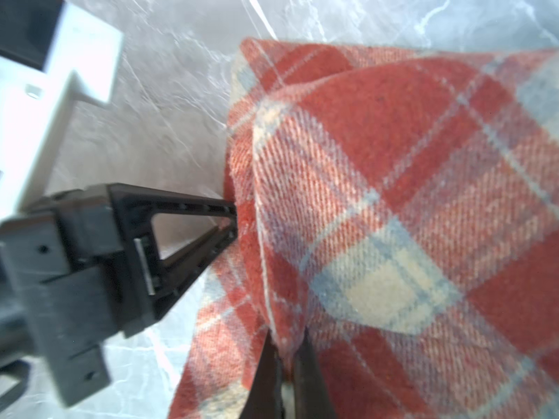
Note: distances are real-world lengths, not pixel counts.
The estimated distance from point (220, 159) to point (85, 43) is 0.097 meters.
The picture puts point (220, 159) at a depth of 0.186 meters.
As the crow flies, point (95, 401) to point (162, 384) is 0.067 meters.
Between point (95, 401) and point (43, 138), the more distant from the lens is point (95, 401).
In this image, the depth of point (162, 384) is roughly 0.188 meters.
From the camera's viewpoint, the closer of point (325, 226) and point (224, 124) is point (325, 226).
Going straight from point (224, 124) to point (325, 226) covers 0.135 meters.
